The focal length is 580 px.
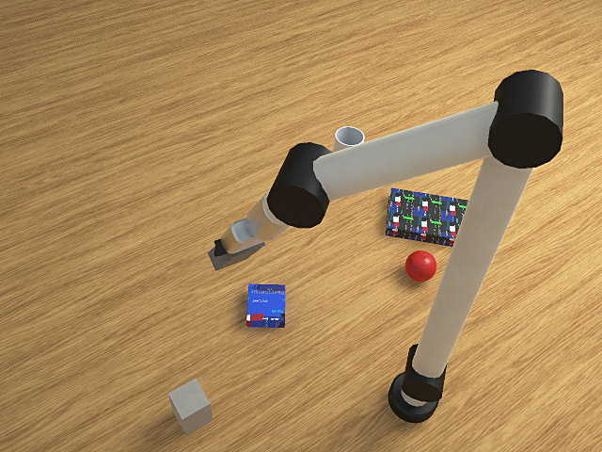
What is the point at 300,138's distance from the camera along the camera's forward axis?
1575mm

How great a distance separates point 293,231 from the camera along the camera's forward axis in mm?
1361

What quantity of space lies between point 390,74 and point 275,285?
89.1 cm

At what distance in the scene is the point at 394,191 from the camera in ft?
4.675

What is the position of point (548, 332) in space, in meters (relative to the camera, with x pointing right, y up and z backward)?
(0.524, -0.226, -1.223)

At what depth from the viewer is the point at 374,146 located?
2.078 feet

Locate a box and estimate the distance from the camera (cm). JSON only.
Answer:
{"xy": [266, 306], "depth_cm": 119.0}

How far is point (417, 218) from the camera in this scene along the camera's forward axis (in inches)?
53.96

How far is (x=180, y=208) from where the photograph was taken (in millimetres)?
1385

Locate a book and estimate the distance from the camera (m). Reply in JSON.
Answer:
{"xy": [424, 217], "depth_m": 1.376}

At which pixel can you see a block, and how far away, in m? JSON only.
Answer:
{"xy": [191, 407], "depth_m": 0.993}

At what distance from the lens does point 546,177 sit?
1536mm

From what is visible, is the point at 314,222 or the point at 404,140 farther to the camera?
the point at 314,222

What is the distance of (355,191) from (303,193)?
0.197 feet

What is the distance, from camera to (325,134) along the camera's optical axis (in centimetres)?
159.5

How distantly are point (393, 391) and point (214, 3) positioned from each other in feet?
4.928

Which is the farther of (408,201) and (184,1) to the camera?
(184,1)

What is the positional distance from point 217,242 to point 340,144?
64.8 cm

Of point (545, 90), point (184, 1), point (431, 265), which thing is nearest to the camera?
point (545, 90)

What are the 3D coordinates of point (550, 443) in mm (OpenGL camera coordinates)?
(461, -400, -1068)
